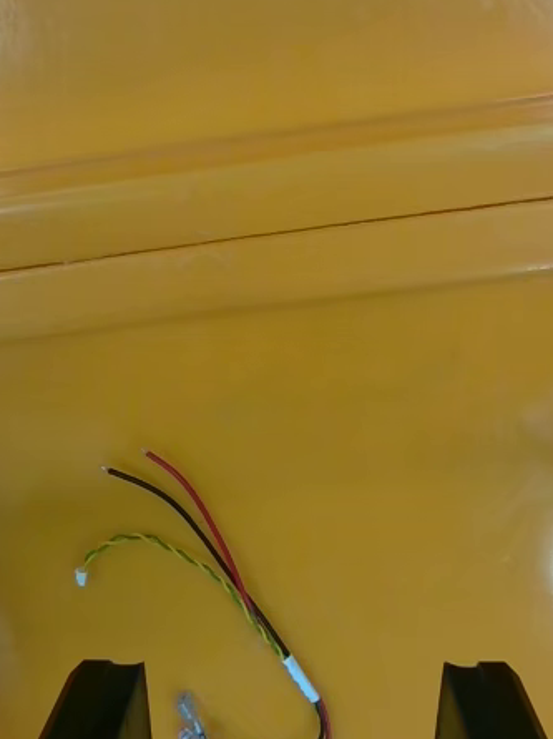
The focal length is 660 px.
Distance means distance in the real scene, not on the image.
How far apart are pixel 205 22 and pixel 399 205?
3.57 inches

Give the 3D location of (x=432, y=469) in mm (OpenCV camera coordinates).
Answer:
(54, 35, 227)

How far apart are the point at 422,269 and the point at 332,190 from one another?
26mm

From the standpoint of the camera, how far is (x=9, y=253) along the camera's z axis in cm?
14.2

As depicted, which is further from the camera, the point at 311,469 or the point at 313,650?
the point at 313,650

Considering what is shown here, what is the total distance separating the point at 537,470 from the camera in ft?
0.741

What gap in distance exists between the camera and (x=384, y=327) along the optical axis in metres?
0.210

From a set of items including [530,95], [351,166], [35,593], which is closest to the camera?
[351,166]

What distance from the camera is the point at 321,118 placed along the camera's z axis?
189mm

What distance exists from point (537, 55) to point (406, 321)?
85 mm

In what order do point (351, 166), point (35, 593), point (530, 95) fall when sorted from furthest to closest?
point (35, 593), point (530, 95), point (351, 166)

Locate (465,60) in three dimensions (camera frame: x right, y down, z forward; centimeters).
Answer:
(5.4, -8.8, 18.3)

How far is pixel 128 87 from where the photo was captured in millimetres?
188

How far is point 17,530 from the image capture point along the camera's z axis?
240 millimetres

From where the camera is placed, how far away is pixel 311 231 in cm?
13.7

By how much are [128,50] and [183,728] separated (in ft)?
0.828

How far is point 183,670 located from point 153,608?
0.102ft

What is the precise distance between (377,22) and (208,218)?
0.292 ft

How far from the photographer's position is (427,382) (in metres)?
0.216

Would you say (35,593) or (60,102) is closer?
(60,102)

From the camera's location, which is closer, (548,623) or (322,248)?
(322,248)

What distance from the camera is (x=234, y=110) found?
19.0 centimetres

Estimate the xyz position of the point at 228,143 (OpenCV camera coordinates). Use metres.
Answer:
(-0.014, -0.066, 0.192)
